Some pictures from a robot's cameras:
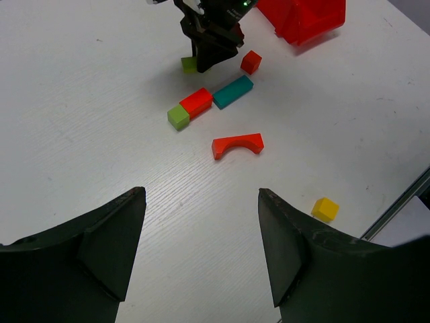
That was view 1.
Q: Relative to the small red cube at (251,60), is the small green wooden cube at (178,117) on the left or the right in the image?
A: left
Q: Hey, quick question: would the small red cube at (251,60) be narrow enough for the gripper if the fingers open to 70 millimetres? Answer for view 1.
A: yes
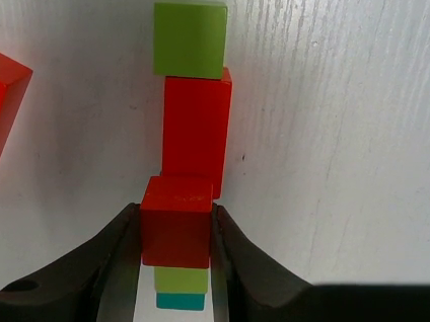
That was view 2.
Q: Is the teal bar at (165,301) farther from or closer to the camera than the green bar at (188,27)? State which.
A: farther
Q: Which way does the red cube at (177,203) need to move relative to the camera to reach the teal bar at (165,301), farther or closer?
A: farther
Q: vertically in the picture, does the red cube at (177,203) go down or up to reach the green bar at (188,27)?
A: up
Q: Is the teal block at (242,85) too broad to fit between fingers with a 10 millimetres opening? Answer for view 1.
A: yes
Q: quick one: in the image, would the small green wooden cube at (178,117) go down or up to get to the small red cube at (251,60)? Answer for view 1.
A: up
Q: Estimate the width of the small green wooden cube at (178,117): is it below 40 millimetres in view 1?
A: yes
